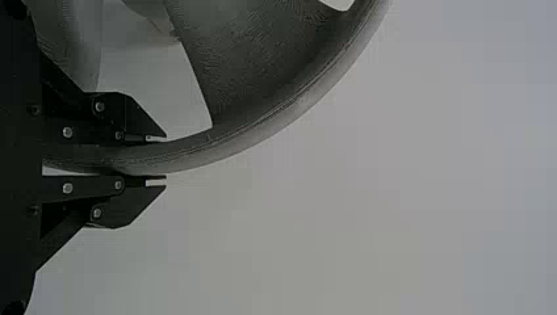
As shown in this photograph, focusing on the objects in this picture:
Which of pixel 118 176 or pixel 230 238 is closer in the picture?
pixel 118 176

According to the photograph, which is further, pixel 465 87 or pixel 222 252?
pixel 465 87

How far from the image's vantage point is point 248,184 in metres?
0.237

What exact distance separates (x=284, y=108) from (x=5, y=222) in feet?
0.294

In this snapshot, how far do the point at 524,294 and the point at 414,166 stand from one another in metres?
0.142

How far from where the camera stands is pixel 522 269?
24.0 centimetres

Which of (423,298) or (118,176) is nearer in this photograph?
(118,176)

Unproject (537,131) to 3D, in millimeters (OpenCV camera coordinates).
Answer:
(234, -26, 254)

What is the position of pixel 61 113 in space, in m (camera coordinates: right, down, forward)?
(-0.085, -0.018, 0.109)

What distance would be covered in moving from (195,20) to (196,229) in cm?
15.8

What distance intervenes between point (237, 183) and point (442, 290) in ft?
0.635

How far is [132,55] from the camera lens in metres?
0.244

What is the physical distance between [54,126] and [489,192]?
0.997ft

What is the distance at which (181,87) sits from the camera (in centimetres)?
24.3

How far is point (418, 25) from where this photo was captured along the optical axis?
0.856 ft

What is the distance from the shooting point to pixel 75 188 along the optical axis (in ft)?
0.321

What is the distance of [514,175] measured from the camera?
9.79 inches

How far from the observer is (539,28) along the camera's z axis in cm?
26.6

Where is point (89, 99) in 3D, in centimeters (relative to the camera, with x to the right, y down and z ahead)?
(-7.7, -2.5, 11.4)

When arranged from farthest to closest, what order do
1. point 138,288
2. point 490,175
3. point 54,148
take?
point 490,175
point 138,288
point 54,148

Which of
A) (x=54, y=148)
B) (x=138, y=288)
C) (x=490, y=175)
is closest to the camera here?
(x=54, y=148)

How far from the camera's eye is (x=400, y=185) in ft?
0.796

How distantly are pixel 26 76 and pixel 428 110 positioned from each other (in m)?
0.268
